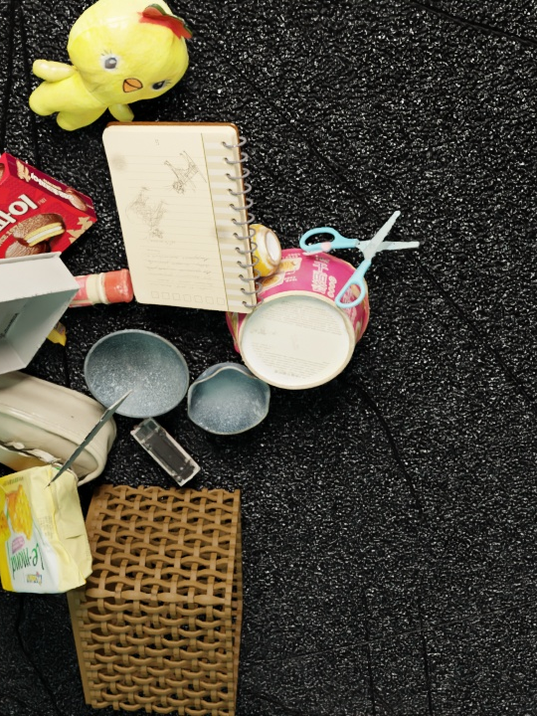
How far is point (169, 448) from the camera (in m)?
1.26
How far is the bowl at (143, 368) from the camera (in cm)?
119.4
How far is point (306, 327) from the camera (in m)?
1.08
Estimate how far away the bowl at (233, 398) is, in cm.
119.7
